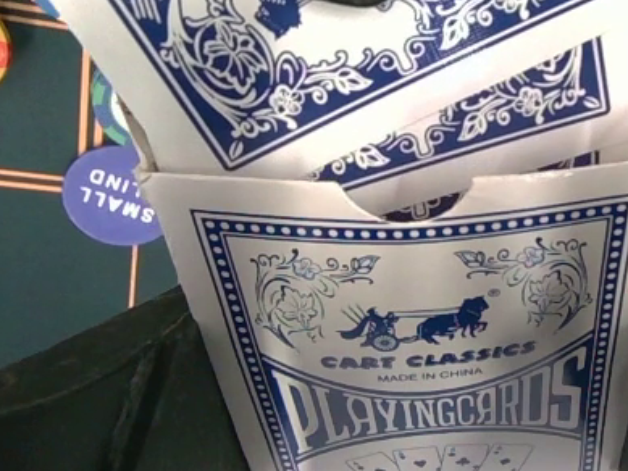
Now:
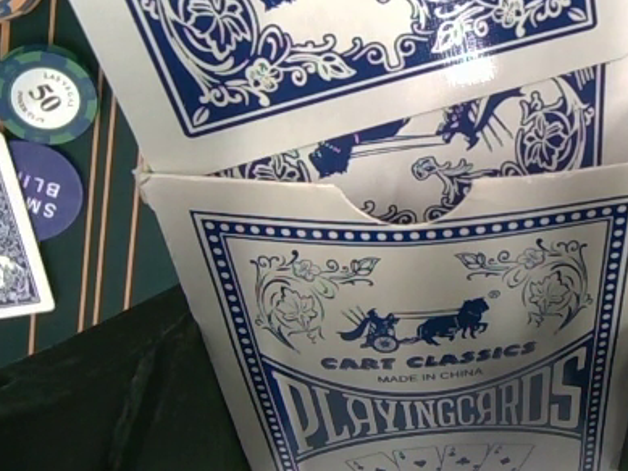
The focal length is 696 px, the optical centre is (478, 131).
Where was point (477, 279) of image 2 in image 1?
moved
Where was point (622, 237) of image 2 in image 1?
on the gripper
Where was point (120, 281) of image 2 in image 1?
hidden
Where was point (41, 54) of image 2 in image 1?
hidden
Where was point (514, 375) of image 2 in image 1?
on the gripper
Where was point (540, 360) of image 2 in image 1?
on the gripper
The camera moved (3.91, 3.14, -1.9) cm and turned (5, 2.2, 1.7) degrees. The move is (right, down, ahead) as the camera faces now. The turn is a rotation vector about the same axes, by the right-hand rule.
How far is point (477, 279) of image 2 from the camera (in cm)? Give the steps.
In image 1: it moved, so can't triangulate
Depth ≈ 8.7 cm
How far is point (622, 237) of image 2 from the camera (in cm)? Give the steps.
In image 1: it moves with the camera, so can't triangulate
Depth ≈ 8.7 cm
